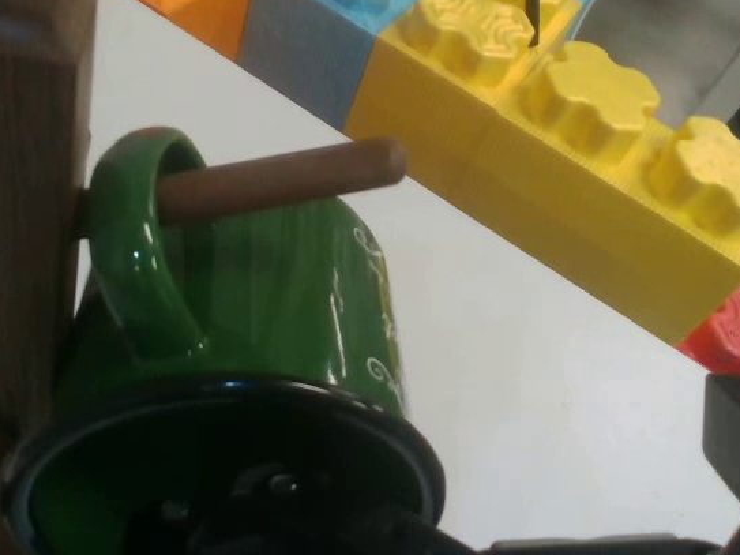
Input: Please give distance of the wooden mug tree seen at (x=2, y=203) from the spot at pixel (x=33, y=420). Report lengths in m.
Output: 0.076 m
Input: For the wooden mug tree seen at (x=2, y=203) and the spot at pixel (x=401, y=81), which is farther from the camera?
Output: the spot at pixel (x=401, y=81)
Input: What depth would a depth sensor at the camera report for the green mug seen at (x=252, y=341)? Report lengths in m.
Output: 0.154 m
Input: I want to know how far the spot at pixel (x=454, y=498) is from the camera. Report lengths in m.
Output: 0.452 m
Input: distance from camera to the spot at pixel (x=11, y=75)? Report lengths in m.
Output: 0.111 m
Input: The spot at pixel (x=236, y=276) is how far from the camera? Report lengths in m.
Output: 0.167 m
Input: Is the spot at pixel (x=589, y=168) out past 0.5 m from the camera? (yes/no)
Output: yes
